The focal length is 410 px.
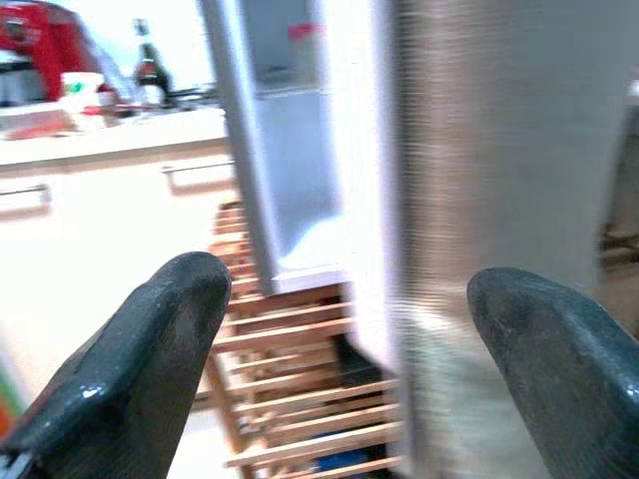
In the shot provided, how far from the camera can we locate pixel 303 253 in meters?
0.534

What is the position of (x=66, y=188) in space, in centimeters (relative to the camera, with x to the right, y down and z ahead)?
(-53.9, -10.9, 84.0)

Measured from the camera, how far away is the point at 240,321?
510 millimetres

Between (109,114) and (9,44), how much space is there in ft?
1.085

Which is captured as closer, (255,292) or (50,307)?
(255,292)

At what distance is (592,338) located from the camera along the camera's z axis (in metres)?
0.063

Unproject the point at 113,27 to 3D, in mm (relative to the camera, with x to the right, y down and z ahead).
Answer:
(-553, -560, 1052)

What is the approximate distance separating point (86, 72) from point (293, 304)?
3.250 feet

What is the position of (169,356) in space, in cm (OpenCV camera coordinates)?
(-2.6, 2.0, 6.9)

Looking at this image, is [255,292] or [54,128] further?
[54,128]

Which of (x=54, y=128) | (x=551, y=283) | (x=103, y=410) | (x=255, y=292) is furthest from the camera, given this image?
(x=54, y=128)

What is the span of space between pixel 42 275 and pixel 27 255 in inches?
2.06

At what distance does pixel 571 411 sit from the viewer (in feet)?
0.215

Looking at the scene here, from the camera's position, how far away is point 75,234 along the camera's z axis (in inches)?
34.06

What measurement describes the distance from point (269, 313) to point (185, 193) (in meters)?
0.471

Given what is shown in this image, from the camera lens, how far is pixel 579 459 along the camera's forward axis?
0.065m

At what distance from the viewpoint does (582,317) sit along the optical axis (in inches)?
2.64

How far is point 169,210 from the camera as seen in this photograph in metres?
0.883

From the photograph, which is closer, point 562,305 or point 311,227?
point 562,305

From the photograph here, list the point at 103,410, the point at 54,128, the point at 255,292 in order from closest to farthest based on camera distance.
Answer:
the point at 103,410, the point at 255,292, the point at 54,128

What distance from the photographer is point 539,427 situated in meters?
0.075

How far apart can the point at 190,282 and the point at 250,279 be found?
426 millimetres
